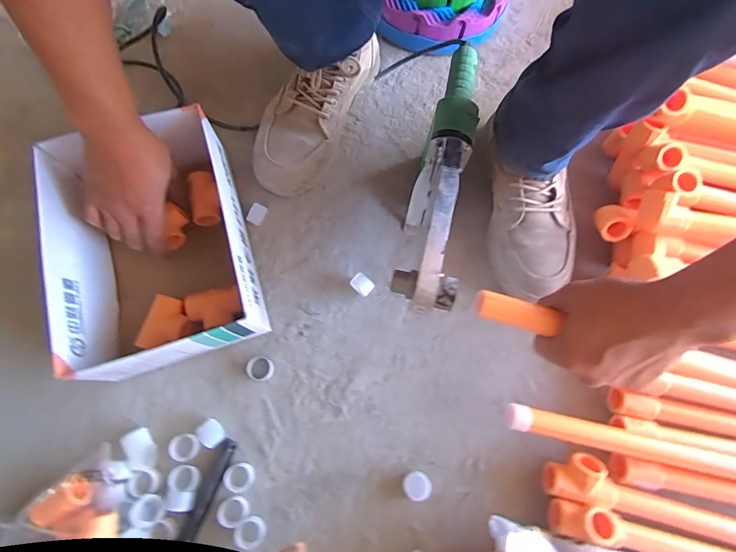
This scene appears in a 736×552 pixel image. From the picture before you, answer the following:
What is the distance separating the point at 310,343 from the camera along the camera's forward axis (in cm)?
49.2

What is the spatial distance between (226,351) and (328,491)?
0.674ft

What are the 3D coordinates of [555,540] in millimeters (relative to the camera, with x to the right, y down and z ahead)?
(198, 281, 409)

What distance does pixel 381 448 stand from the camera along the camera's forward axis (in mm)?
458

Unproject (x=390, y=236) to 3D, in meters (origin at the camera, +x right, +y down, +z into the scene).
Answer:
(0.032, -0.055, 0.535)

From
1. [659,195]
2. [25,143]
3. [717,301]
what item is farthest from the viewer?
[25,143]

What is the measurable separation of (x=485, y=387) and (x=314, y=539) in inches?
10.39

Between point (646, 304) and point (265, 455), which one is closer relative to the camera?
point (646, 304)

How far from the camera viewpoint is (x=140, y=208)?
424 millimetres

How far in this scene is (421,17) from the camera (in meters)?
0.573

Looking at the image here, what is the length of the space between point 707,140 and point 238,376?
89.0cm

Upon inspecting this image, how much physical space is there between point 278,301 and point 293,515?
24.8 cm

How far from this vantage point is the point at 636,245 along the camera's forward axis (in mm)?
482

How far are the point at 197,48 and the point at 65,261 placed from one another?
396 millimetres

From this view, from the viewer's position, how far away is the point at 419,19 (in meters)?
0.577

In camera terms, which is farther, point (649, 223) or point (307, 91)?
point (307, 91)

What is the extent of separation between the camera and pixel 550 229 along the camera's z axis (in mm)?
478

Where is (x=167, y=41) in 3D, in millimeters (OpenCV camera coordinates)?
(-317, -371, 612)

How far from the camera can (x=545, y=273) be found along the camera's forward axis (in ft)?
1.526

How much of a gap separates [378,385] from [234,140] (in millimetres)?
409

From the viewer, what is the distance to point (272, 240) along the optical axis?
533 mm

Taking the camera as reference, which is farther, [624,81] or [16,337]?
[16,337]

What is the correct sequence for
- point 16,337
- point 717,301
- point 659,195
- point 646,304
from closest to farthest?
point 717,301 < point 646,304 < point 659,195 < point 16,337
